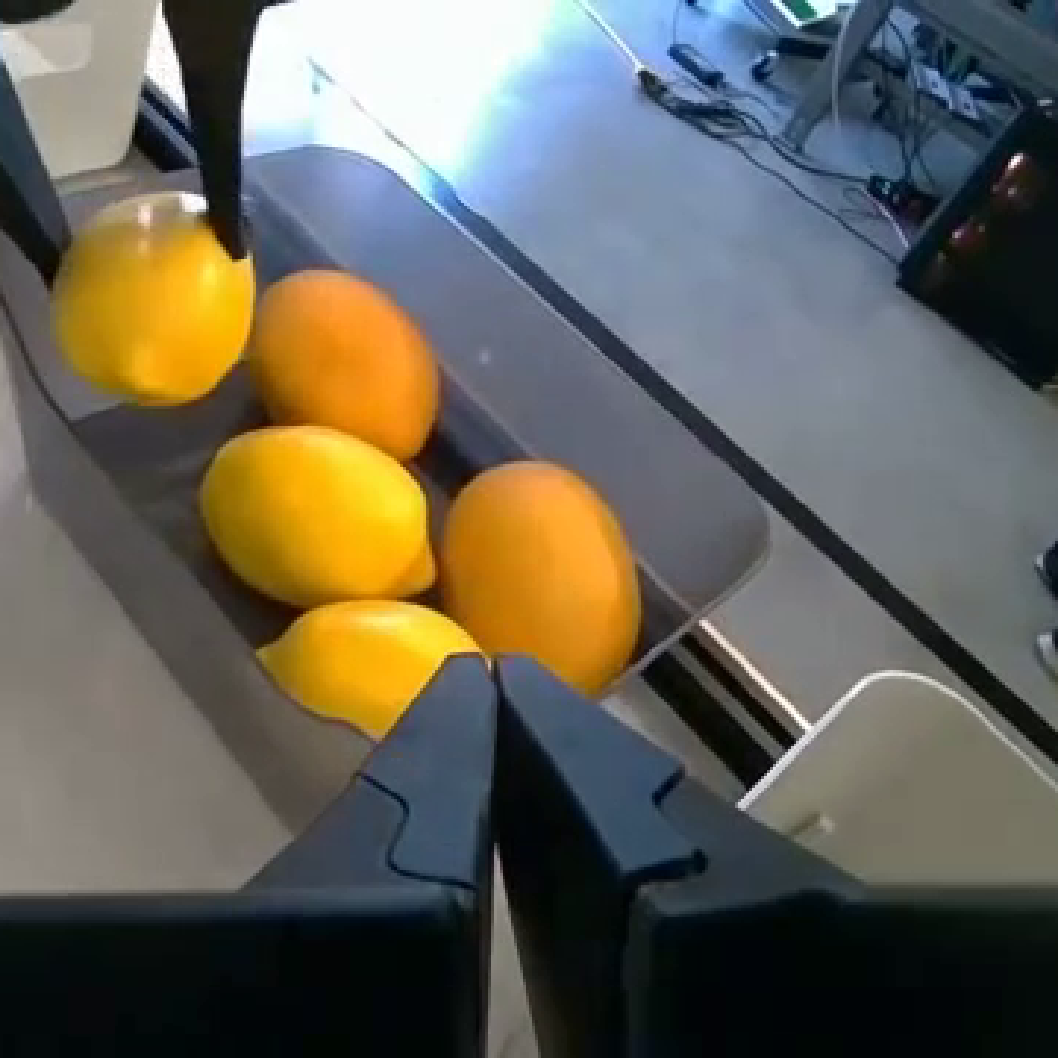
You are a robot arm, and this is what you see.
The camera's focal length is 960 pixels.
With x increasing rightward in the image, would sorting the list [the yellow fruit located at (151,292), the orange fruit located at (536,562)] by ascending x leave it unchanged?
Yes
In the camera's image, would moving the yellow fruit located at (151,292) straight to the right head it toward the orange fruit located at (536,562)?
Yes
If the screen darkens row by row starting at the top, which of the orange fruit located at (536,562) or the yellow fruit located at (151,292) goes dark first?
The yellow fruit
